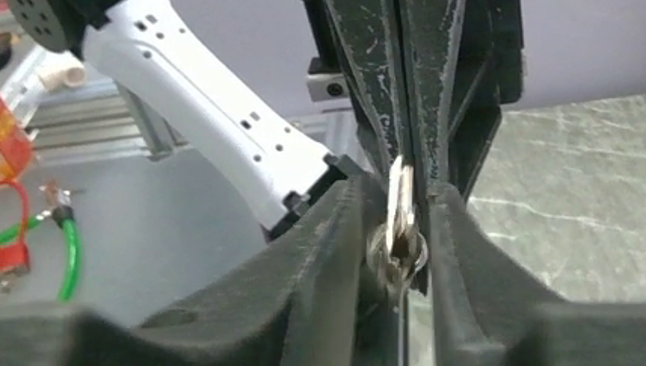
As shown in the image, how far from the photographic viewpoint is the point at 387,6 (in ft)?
0.582

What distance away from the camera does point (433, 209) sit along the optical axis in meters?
0.123

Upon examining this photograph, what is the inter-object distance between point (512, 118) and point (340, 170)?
1.031 feet

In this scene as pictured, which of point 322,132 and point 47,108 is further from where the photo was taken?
point 47,108

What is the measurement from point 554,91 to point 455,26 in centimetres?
64.0

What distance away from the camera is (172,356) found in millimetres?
46

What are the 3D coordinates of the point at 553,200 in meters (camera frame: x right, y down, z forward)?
(0.229, 0.018, 0.633)

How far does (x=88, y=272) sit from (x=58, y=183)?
16.0cm

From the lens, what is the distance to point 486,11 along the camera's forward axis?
0.656 feet

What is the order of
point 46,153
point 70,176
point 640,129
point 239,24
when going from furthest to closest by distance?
point 46,153, point 70,176, point 239,24, point 640,129

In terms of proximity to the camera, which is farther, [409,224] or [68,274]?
[68,274]

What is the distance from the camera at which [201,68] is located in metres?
0.492

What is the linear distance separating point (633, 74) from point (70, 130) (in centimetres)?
74.1

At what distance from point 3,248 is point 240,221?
25.2cm

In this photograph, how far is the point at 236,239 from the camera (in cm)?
69.9

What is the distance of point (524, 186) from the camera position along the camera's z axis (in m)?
0.656

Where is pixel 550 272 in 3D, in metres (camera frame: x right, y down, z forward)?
(0.203, 0.080, 0.572)

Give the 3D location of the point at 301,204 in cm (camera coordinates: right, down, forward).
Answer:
(-1.4, 1.5, 47.8)

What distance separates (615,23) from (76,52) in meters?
0.554

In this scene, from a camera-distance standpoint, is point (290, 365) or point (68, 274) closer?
point (290, 365)

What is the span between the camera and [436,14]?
17.3cm

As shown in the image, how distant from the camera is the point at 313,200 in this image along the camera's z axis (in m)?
0.491

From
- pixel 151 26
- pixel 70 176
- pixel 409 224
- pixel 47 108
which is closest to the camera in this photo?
pixel 409 224
